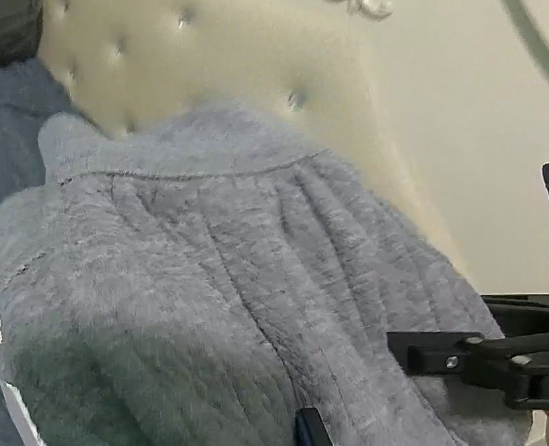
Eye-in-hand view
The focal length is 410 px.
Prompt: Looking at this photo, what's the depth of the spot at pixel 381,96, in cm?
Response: 39.5 cm

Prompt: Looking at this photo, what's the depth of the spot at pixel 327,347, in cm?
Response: 12.5 cm

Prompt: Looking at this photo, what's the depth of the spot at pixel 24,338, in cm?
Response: 8.0 cm

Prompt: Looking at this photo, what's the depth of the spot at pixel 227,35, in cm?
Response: 45.7 cm

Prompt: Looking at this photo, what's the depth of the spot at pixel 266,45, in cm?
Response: 43.7 cm

